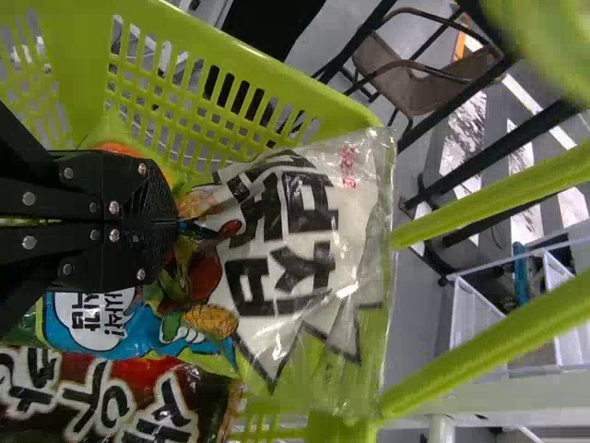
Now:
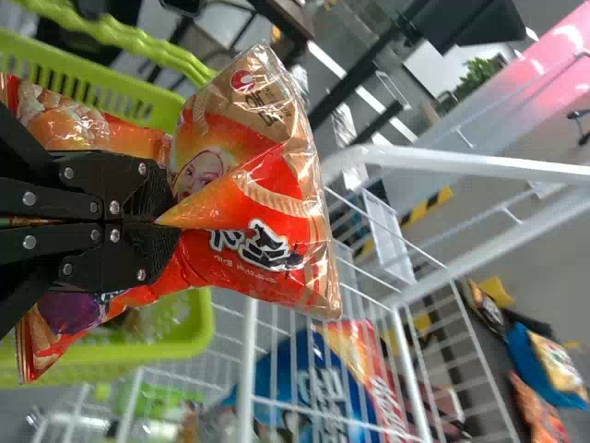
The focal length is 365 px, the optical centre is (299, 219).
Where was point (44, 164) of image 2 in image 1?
on the gripper
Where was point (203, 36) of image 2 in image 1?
[381, 46]
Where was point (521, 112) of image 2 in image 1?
out of view
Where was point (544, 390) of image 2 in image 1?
out of view
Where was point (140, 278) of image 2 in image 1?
on the gripper
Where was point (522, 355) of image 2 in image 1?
out of view
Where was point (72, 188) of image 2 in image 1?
on the gripper
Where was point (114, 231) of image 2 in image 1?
on the gripper
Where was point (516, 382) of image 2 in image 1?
out of view
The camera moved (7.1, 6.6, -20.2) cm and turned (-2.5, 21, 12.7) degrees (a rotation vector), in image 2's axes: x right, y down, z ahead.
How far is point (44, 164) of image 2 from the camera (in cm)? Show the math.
Match in image 1: it moves with the camera, so can't triangulate
Estimated depth ≈ 10.8 cm
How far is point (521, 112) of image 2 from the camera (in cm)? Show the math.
Match in image 1: out of view, so can't triangulate
Estimated depth ≈ 169.8 cm
